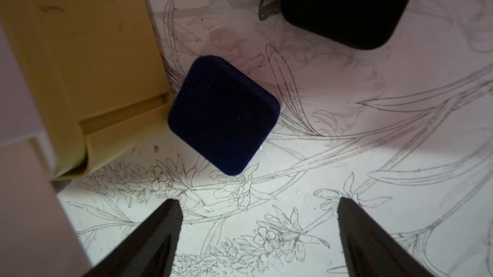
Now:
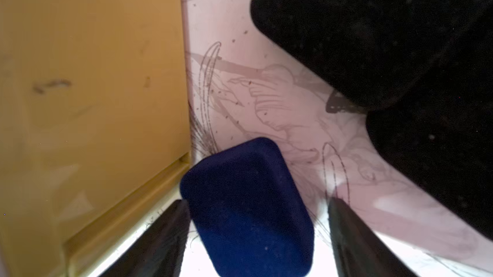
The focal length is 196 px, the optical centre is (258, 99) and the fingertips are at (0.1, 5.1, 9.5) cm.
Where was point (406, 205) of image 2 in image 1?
[332, 70]
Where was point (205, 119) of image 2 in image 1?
[177, 63]
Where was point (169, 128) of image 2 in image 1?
[146, 67]
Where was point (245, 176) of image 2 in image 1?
[210, 79]
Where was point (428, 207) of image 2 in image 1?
[346, 65]
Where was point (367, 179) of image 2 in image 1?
[301, 62]
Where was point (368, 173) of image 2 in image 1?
[301, 57]
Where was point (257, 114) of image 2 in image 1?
[213, 43]
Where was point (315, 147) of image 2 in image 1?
[260, 52]
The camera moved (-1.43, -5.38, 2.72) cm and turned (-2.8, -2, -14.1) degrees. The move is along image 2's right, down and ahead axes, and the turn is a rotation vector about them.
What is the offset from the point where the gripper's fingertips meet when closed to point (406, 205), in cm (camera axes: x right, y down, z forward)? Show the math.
Same point in image 1: (332, 70)
Lens distortion: small
Without the rotation = (332, 70) rotated by (2.8, 2, 14.1) degrees = (347, 80)
Disparity in y = 80 - 205 = -125 px
Pixels from centre = 80 - 99 = -19 px
Depth = (focal length * move down - pixels from centre * move ahead) / disparity = (196 * (-5.38) - (-19) * 2.72) / (-125) = (-1054.48 - (-51.68)) / (-125) = -1002.8 / (-125) = 8.0 cm
Right of the camera ≈ 6.0 cm
Down from the camera ≈ 4.0 cm
Offset = (right, down, depth) - fingertips = (6.0, 4.0, 8.0) - (0.1, 5.1, 9.5) = (5.9, -1.1, -1.5) cm
Between the fingers? no
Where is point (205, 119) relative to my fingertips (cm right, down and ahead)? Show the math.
Same point in image 1: (177, 63)
Lens distortion: small
Without the rotation = (177, 63) rotated by (2.8, 2, 14.1) degrees = (196, 36)
Disparity in y = 36 - 119 = -83 px
Pixels from centre = 36 - 99 = -63 px
Depth = (focal length * move down - pixels from centre * move ahead) / disparity = (196 * (-5.38) - (-63) * 2.72) / (-83) = (-1054.48 - (-171.36)) / (-83) = -883.12 / (-83) = 10.6 cm
Right of the camera = (x - centre x) * depth / focal length = (205 - 258) * 10.6 / 196 = -2.9 cm
Down from the camera = (y - centre y) * depth / focal length = (119 - 99) * 10.6 / 196 = 1.1 cm
Offset = (right, down, depth) - fingertips = (-2.9, 1.1, 10.6) - (0.1, 5.1, 9.5) = (-3.0, -4.0, 1.1) cm
Between the fingers? no
